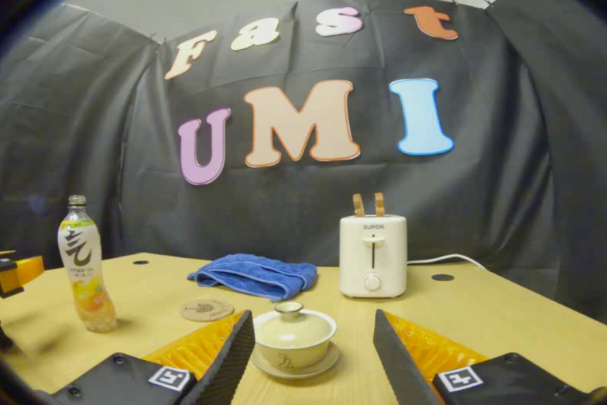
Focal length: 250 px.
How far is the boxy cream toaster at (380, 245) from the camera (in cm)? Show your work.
True size ≈ 12.3 cm
Edge pixels: (339, 245), (406, 245)
Apparent size = 406 − 339 = 67 px
Distance from the camera = focal length × true size ÷ apparent size = 250 × 12.3 ÷ 67 = 45.9 cm
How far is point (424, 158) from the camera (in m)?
0.67
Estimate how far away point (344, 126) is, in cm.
71.6
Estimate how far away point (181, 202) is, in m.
0.83
